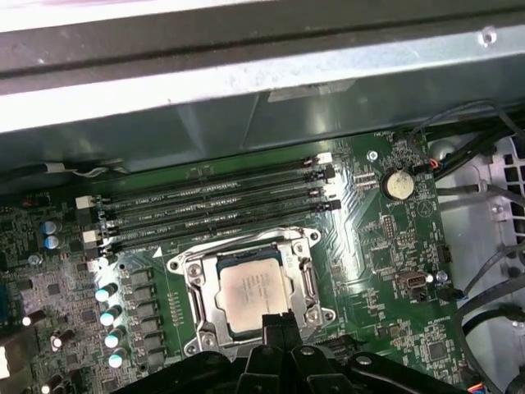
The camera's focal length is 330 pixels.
Depth reading at the cpu cover?
a: 39 cm
b: 12 cm
c: 70 cm
d: 21 cm
=> d
What is the true 3D distance from the cpu cover at (310, 282) to the coin battery at (397, 184)?
a: 2 cm
b: 1 cm
c: 9 cm
d: 5 cm
=> c
would the coin battery be more than 5 cm across
a: No
b: Yes
=> a
